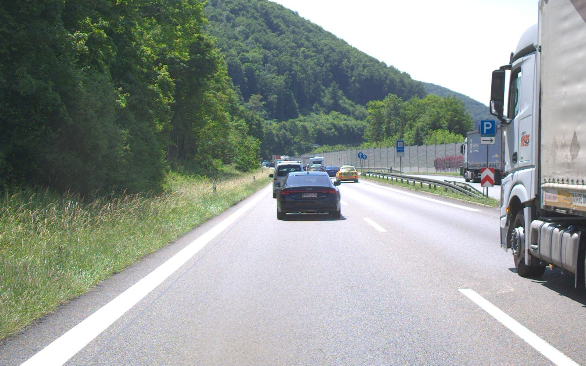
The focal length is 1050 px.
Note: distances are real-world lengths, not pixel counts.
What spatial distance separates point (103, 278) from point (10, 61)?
13986 mm

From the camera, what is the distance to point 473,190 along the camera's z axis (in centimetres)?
4592

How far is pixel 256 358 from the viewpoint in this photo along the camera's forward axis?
27.4 feet

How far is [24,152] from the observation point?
26.4m

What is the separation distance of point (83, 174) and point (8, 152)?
3.77 metres

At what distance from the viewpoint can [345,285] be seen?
529 inches

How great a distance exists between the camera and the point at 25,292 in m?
10.8

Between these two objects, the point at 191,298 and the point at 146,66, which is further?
the point at 146,66

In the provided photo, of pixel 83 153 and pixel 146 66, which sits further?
pixel 146 66

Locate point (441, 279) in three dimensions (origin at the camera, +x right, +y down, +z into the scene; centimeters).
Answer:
(205, 136, 1423)

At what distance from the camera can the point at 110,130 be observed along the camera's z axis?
2763cm

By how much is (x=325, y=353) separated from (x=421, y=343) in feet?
3.40

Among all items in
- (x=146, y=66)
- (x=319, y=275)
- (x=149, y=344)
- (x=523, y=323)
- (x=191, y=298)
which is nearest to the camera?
(x=149, y=344)

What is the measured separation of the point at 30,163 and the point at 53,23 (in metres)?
3.53

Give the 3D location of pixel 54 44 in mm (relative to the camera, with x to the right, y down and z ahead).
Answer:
(-5824, -3292, 25792)

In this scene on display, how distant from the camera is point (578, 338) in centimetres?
953

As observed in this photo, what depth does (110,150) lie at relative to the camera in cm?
2812

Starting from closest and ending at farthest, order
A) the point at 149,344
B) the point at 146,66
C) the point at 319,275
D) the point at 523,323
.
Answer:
the point at 149,344
the point at 523,323
the point at 319,275
the point at 146,66

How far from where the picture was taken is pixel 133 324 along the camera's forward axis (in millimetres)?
10106

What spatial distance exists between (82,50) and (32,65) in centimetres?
298

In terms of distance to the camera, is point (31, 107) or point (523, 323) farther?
point (31, 107)

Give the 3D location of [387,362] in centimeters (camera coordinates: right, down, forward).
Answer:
(75, 143, 818)

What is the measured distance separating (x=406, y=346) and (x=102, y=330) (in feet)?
9.45
